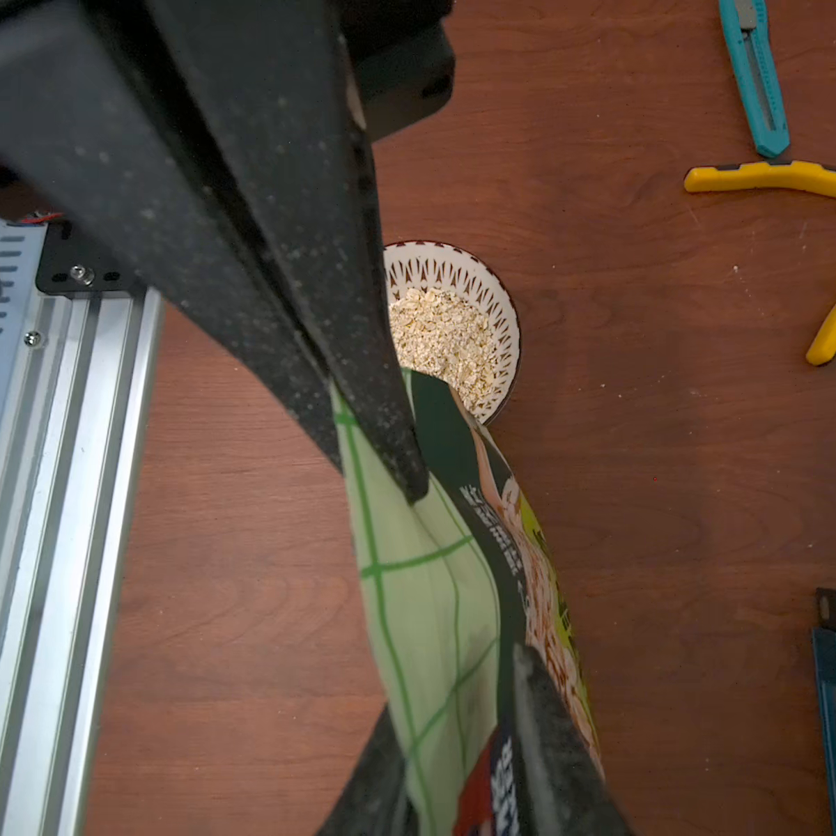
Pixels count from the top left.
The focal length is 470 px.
- Could you work out the full three-part move from my fingertips to the teal cutter?
A. 20.8cm left, 14.2cm up, 35.7cm forward
B. 20.8cm left, 14.2cm down, 35.7cm forward
C. 20.8cm right, 14.2cm down, 35.7cm forward
D. 20.8cm right, 14.2cm up, 35.7cm forward
- D. 20.8cm right, 14.2cm up, 35.7cm forward
